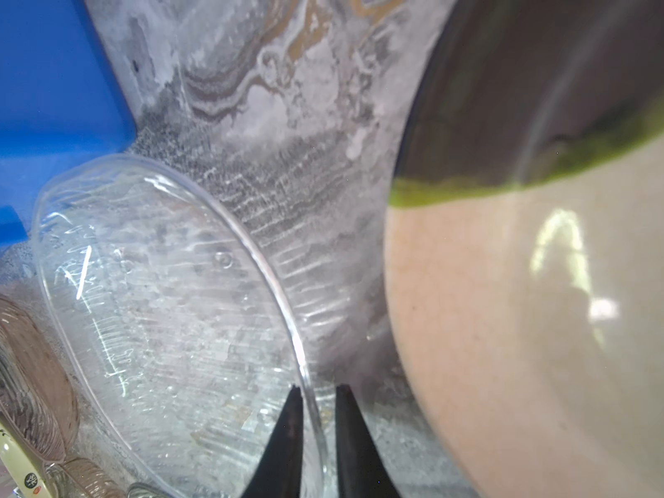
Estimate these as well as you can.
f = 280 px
> What's the distance between the cream plate @ (543, 323) and the bin @ (4, 86)?
~143 millimetres.
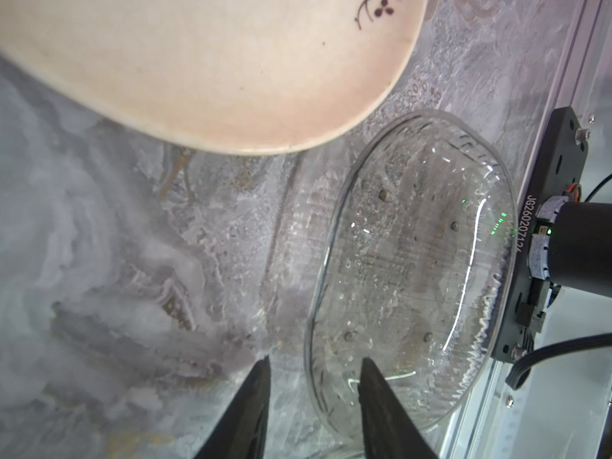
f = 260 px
> What's the distance between the table @ (70, 238) and the spot at (271, 410)?
~94 millimetres.
